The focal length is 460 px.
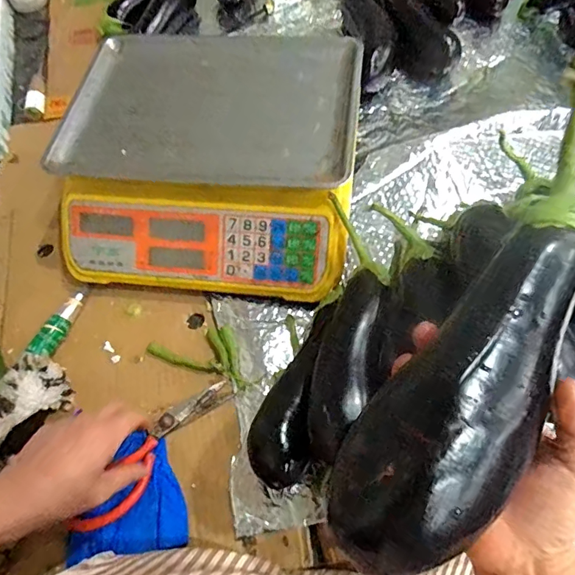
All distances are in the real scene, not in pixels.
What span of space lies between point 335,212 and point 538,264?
25.3cm

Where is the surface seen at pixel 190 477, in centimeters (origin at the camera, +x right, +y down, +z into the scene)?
(-9.4, 18.4, 44.3)

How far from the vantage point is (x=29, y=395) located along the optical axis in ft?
1.411

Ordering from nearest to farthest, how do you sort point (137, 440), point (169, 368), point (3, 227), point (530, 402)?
point (530, 402), point (137, 440), point (169, 368), point (3, 227)

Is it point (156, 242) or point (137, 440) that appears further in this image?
point (156, 242)

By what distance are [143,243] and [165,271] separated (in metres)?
0.041

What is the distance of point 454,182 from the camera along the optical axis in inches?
23.30

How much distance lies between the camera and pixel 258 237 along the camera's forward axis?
50.3 centimetres

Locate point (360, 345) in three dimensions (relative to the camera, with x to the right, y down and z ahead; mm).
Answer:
(66, 52, 412)

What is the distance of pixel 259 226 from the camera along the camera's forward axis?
0.501 metres

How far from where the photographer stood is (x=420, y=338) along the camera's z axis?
26.9cm

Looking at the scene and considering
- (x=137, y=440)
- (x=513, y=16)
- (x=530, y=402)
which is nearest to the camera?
(x=530, y=402)

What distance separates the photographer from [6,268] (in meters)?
0.591

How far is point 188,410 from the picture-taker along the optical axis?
0.473 meters

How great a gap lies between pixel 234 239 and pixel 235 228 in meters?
0.013

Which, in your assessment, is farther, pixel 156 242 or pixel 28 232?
pixel 28 232

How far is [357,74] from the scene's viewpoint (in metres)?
0.542

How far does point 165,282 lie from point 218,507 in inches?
9.87

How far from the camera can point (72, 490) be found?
0.348m

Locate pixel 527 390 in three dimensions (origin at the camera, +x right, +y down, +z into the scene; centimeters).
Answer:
(12.2, 5.2, 23.5)

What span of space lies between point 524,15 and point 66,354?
0.889 m

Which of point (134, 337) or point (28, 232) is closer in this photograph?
point (134, 337)

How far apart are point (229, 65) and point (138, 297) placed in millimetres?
312
